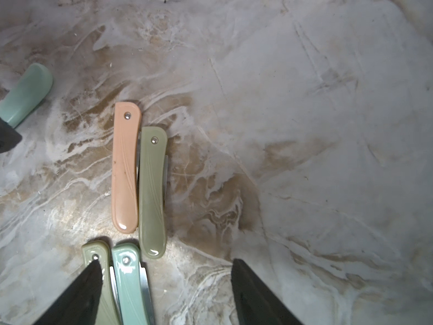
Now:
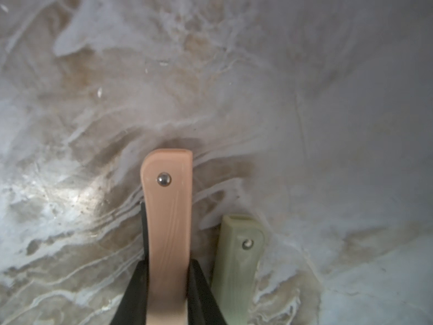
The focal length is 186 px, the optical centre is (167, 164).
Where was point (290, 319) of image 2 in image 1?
[238, 217]
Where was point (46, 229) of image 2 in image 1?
[79, 136]
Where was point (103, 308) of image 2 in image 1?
[105, 194]
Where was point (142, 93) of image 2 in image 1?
[130, 63]
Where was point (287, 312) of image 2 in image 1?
[234, 210]
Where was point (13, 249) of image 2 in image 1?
[61, 149]
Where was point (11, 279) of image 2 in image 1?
[57, 168]
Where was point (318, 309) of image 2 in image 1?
[259, 210]
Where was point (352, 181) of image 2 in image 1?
[259, 107]
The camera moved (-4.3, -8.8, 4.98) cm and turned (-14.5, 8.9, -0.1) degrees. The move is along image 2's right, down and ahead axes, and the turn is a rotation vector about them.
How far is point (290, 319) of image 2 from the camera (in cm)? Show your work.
Match in image 1: (238, 217)
Lens distortion: small, but non-square pixels can throw off triangulation
Depth by eye ≈ 11.4 cm
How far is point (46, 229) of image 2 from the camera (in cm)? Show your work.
Match in image 1: (79, 136)
Lens distortion: small, but non-square pixels can throw off triangulation
Depth by eye ≈ 8.7 cm
